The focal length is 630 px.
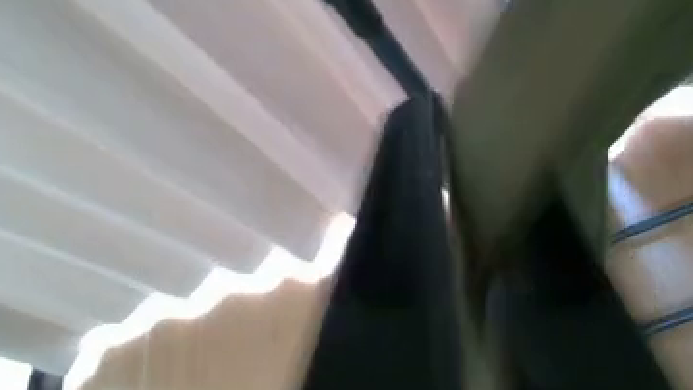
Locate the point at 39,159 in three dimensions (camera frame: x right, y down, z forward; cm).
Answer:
(-42.9, -5.3, 91.7)

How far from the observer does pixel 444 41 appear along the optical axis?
849mm

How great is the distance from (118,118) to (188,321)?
734 mm

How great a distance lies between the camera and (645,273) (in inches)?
38.98

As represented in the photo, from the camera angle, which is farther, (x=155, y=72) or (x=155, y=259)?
(x=155, y=259)

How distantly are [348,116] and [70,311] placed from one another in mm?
760

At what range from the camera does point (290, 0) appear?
2.408 ft

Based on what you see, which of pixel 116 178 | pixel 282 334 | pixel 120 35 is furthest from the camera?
pixel 282 334

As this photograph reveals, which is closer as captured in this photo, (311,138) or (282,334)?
(311,138)

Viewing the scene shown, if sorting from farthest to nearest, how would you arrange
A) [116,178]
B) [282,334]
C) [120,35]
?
1. [282,334]
2. [116,178]
3. [120,35]

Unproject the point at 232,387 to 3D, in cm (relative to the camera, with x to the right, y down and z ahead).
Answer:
(-23.3, 39.5, 136.2)

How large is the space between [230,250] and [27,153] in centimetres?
41.0

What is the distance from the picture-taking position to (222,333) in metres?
1.437

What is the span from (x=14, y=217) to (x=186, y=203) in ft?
0.844

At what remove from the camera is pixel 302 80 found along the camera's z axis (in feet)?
2.820

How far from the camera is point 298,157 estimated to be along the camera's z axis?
39.56 inches

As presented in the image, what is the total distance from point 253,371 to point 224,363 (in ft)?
0.279

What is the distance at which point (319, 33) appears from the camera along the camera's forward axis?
2.575 ft

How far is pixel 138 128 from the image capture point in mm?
892

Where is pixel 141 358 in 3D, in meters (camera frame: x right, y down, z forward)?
(-0.472, 0.375, 1.537)

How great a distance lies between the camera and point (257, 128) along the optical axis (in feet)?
3.061

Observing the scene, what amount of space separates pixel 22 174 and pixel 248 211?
0.342m
